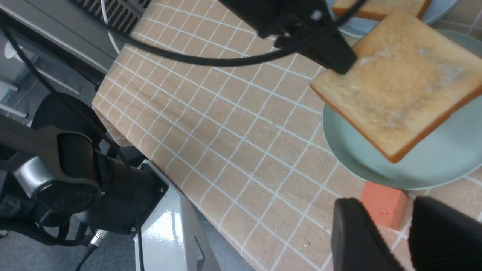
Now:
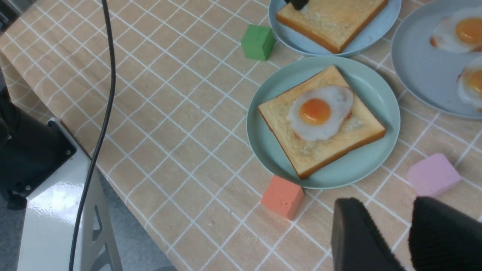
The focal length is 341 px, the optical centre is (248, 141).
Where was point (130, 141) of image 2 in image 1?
[213, 170]
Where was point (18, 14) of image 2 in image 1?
[105, 73]
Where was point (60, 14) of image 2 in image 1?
[136, 65]
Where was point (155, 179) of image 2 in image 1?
[242, 204]
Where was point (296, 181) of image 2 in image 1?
[394, 183]
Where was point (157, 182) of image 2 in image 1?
[244, 207]
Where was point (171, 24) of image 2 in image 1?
[232, 47]
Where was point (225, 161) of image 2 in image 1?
[309, 174]
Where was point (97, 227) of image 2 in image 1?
[200, 257]
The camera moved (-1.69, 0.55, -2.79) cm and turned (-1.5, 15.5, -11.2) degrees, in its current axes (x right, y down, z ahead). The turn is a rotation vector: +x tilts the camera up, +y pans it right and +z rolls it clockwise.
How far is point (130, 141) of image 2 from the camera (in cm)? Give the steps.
Match in image 1: (213, 170)
Lens distortion: small
Corrected for the turn = (213, 170) rotated by (1.5, -15.5, 11.2) degrees = (111, 145)
Disparity in x = 111 - 130 = -19 px
Pixels from centre = 111 - 248 = -137 px
Depth = (focal length × move right - pixels from centre × move ahead) / disparity = (341 × (-1.69) - (-137) × (-2.79)) / (-19) = (-576.29 - 382.23) / (-19) = -958.52 / (-19) = 50.4 cm
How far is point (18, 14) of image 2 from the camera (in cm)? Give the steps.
Match in image 1: (105, 73)
Lens distortion: small
Corrected for the turn = (105, 73) rotated by (1.5, -15.5, 11.2) degrees = (0, 10)
Disparity in x = 0 - 18 = -18 px
Pixels from centre = 0 - 248 = -248 px
Depth = (focal length × move right - pixels from centre × move ahead) / disparity = (341 × (-1.69) - (-248) × (-2.79)) / (-18) = (-576.29 - 691.92) / (-18) = -1268.21 / (-18) = 70.5 cm
